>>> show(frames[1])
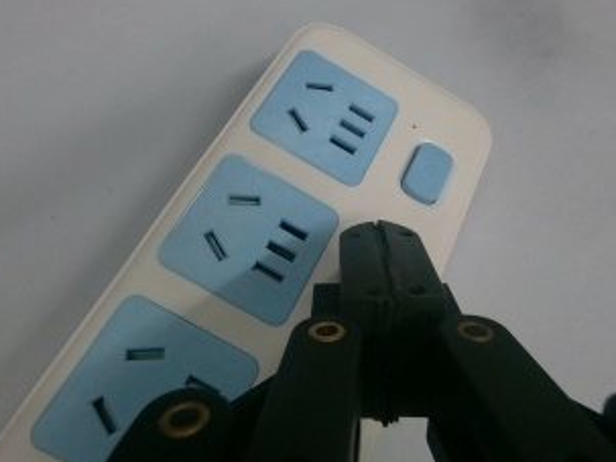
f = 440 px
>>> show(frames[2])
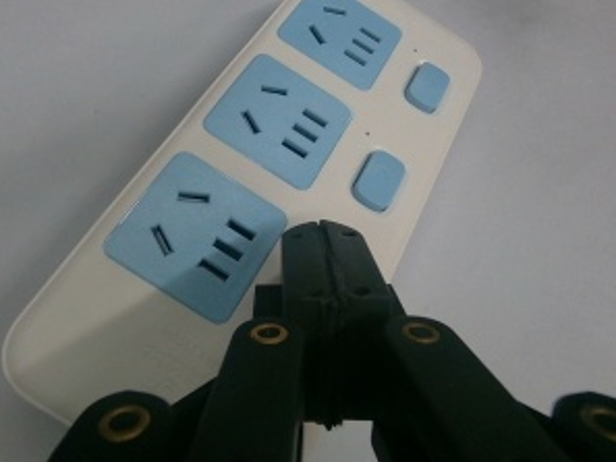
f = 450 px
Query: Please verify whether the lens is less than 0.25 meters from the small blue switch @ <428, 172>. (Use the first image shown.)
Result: Yes.
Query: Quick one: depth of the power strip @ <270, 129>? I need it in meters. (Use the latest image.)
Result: Looks like 0.126 meters.
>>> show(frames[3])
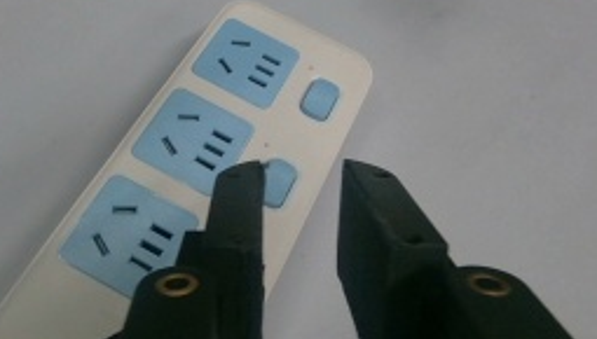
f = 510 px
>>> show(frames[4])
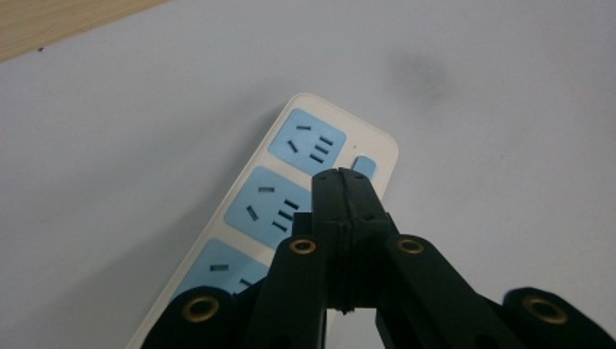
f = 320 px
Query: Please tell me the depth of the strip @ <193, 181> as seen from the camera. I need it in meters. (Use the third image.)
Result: Approximately 0.174 meters.
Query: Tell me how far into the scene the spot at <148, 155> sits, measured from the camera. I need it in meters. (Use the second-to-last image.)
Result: 0.174 meters or so.
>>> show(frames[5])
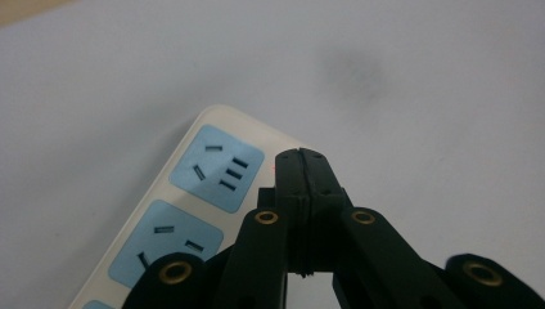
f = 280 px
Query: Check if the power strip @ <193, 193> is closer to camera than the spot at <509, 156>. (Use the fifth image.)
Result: Yes.
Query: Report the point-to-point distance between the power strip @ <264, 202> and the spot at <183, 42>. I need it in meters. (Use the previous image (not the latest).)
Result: 0.140 meters
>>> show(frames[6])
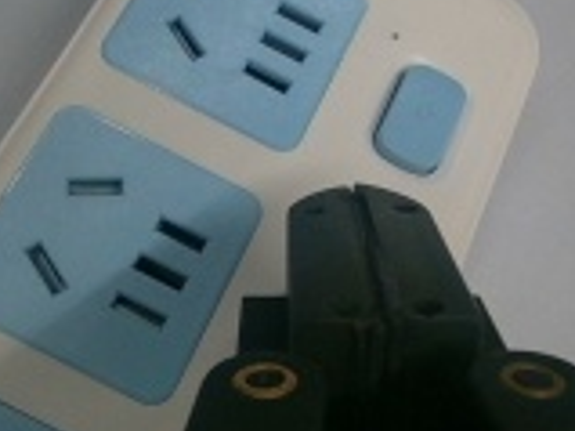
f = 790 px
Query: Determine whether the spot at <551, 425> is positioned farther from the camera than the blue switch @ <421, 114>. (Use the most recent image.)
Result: No.
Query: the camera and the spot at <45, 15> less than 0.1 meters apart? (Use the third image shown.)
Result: No.
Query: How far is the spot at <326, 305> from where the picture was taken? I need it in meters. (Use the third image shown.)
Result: Close to 0.201 meters.
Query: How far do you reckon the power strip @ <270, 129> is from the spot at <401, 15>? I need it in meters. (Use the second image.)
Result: The distance is about 0.071 meters.
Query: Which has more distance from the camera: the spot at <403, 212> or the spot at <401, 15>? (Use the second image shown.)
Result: The spot at <401, 15> is the more distant one.
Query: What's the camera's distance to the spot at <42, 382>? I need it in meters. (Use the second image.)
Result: About 0.089 meters.
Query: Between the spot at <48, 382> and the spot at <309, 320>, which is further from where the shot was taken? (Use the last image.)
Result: The spot at <48, 382> sits farther back.
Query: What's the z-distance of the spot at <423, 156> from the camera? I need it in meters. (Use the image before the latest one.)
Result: Somewhere near 0.192 meters.
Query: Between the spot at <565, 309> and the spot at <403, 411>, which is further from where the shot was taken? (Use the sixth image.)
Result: The spot at <565, 309> is deeper.
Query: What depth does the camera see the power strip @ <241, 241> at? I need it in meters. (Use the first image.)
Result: The depth is 0.109 meters.
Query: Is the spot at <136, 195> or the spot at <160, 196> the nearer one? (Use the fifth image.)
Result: The spot at <160, 196> is nearer.
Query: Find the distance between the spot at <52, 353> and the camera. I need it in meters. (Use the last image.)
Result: 0.106 meters, roughly.
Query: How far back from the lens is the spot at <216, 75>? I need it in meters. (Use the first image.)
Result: The depth is 0.158 meters.
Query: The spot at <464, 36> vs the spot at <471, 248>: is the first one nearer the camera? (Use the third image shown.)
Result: No.
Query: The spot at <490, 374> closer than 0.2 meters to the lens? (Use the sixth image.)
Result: Yes.
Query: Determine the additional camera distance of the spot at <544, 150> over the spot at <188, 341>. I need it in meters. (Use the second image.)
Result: Looks like 0.100 meters.
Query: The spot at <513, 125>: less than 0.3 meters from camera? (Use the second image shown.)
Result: Yes.
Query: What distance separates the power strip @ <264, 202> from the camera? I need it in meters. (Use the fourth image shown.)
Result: Estimated at 0.152 meters.
